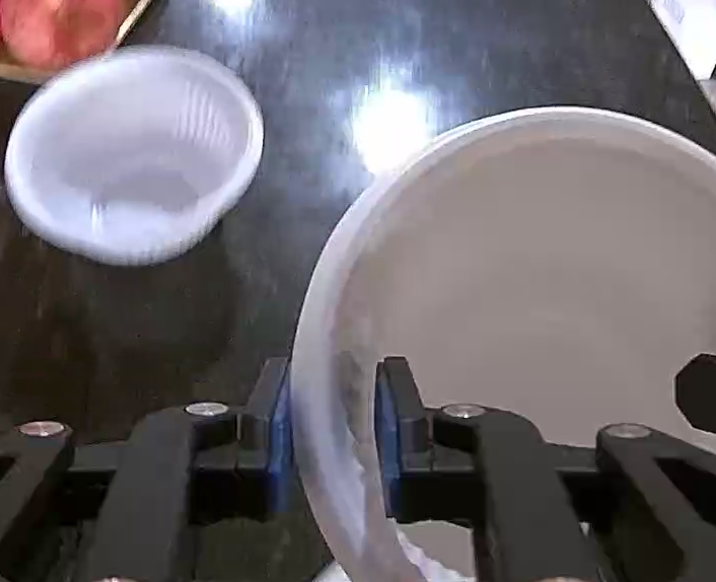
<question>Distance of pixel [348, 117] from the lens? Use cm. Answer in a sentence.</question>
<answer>The estimated depth of pixel [348, 117] from the camera is 45.3 cm.</answer>
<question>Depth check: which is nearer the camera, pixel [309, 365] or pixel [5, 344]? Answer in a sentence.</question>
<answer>Comparing how far pixel [309, 365] and pixel [5, 344] are from the camera, the nearer is pixel [309, 365].</answer>
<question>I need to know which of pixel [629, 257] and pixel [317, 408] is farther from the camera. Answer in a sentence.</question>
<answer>Ranking pixel [629, 257] and pixel [317, 408] by depth, the farther comes out as pixel [629, 257].</answer>
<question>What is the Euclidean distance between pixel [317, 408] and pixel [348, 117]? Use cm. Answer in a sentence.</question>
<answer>The segment joining pixel [317, 408] and pixel [348, 117] has a length of 34.6 cm.</answer>
